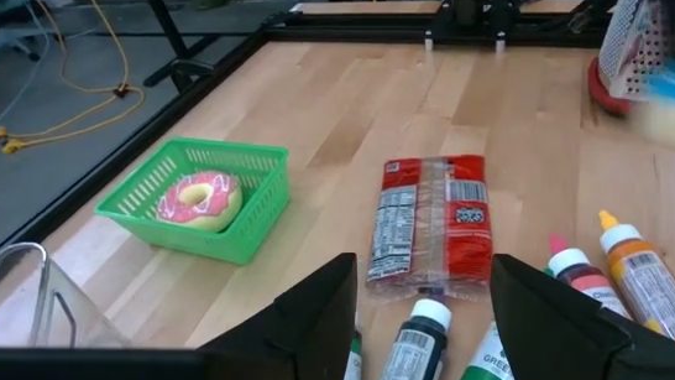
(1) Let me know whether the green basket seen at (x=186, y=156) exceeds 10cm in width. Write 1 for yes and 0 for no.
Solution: 1
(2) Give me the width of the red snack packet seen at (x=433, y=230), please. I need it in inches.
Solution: I'd put it at 3.9in.
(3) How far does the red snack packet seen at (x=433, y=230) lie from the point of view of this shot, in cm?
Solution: 34.5cm from the camera.
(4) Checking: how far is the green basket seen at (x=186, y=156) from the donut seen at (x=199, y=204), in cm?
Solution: Roughly 8.2cm.
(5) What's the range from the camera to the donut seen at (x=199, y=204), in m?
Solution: Around 0.385m.
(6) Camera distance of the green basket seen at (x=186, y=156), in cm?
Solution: Looks like 43.6cm.
